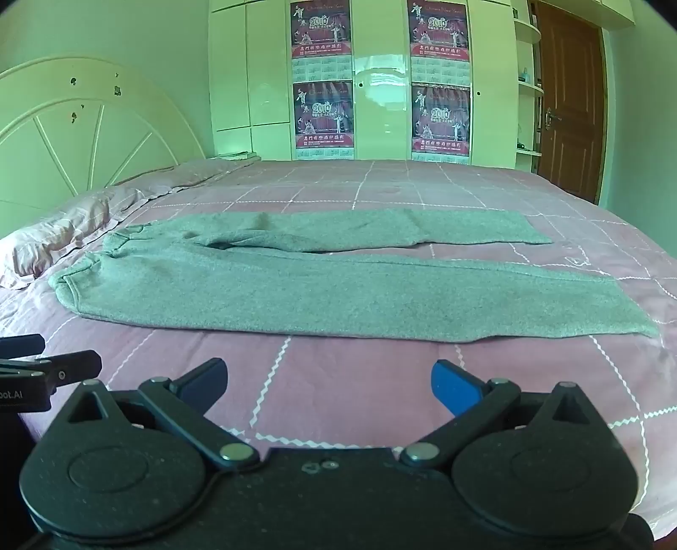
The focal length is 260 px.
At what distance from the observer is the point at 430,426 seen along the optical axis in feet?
0.49
